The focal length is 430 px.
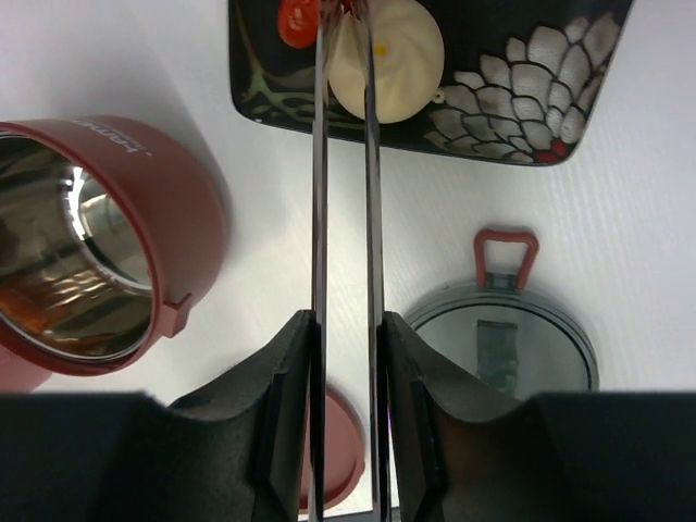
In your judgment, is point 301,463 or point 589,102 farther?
point 589,102

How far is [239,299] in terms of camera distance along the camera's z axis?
32.2 cm

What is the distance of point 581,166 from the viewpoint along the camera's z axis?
23.8cm

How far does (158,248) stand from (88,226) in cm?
14.4

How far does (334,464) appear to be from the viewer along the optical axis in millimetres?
359

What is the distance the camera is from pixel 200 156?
28.3 cm

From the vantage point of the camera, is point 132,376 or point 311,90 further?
point 132,376

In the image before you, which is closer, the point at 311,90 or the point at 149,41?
the point at 311,90

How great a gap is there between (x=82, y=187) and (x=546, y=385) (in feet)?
1.149

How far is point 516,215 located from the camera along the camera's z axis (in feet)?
0.840

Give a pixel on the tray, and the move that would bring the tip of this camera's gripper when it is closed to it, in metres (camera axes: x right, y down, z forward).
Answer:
(522, 98), offset (0.090, -0.106, 0.070)

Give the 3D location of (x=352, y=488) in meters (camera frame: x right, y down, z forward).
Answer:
(0.000, 0.188, 0.356)

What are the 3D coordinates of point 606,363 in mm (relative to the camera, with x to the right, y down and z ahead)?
(170, 66, 282)

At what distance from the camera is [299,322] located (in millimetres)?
130

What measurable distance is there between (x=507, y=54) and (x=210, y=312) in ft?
0.871

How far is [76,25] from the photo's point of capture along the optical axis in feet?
0.870

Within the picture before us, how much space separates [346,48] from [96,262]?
24.5 cm

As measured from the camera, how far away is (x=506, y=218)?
258 mm
